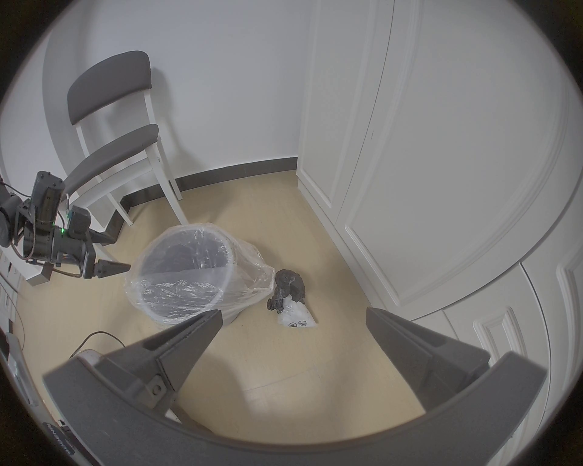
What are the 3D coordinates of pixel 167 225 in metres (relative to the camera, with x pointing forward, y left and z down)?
(0.650, 0.611, -0.039)

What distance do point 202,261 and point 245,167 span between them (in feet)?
2.309

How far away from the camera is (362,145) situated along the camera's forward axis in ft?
1.143

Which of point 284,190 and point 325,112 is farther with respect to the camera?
point 284,190

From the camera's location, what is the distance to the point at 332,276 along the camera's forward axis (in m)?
0.551

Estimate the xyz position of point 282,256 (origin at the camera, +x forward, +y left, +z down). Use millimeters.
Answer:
(595, 31, 88)

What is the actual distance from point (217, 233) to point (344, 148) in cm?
42.0

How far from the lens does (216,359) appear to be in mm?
346

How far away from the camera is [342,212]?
0.519m

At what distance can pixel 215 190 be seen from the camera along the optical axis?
83.2 cm

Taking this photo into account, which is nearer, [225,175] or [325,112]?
[325,112]

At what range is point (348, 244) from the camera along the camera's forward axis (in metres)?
0.521

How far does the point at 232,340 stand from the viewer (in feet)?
1.280

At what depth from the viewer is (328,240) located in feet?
2.158

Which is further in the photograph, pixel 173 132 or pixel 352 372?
pixel 173 132

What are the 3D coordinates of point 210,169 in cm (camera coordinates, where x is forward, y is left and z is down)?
(80.7, 46.6, -37.1)

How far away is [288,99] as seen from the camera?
66.9 cm

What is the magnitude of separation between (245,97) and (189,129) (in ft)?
1.040

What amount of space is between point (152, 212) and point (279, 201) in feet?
2.395

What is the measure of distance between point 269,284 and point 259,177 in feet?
2.549

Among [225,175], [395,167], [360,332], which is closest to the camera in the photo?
[395,167]

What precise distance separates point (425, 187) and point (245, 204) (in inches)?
28.51

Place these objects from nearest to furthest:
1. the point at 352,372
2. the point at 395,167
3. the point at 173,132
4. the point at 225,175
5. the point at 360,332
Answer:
1. the point at 395,167
2. the point at 352,372
3. the point at 360,332
4. the point at 173,132
5. the point at 225,175
